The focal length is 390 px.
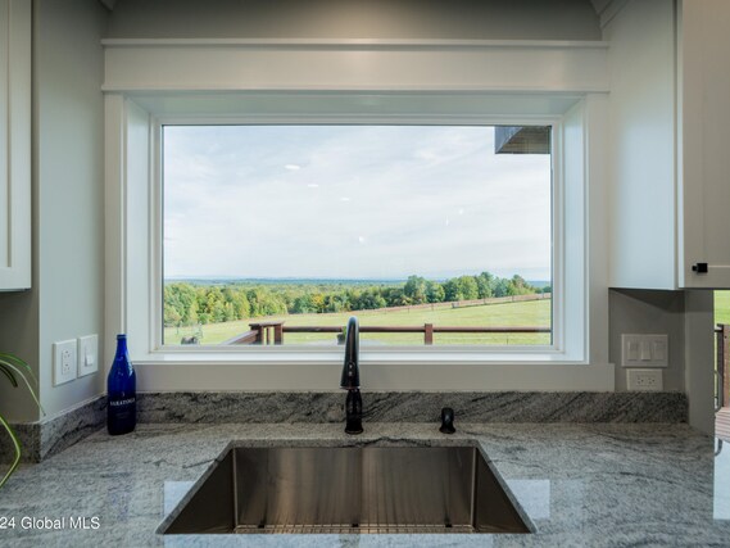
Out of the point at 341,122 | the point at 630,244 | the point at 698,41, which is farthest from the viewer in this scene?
the point at 341,122

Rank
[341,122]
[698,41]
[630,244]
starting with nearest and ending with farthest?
[698,41], [630,244], [341,122]

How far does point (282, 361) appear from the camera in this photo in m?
1.39

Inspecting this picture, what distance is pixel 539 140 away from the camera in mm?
1530

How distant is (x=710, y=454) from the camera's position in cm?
106

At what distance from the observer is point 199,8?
1.37 m

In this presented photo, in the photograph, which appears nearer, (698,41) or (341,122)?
(698,41)

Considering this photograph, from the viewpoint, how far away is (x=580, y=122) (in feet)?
4.47

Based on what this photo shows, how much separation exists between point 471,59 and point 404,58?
0.23 meters

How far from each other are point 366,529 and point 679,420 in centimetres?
111

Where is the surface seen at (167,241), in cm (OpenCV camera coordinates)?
(-79, -13, 158)

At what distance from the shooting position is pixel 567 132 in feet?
4.76

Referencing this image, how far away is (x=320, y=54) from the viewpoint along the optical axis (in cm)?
134

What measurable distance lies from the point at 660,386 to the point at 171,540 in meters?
1.51

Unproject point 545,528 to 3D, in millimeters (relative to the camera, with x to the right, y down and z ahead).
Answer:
(366, 513, 769)

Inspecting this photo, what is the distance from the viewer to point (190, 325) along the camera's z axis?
62.5 inches

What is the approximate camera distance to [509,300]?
5.08 feet

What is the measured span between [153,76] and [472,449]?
1.63 m

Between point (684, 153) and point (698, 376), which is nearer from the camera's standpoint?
point (684, 153)

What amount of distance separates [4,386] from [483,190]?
5.45 ft

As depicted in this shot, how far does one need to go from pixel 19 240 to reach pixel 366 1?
4.22ft

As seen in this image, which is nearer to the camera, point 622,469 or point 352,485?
point 622,469

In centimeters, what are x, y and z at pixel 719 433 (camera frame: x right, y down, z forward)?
(206, 92, 217)
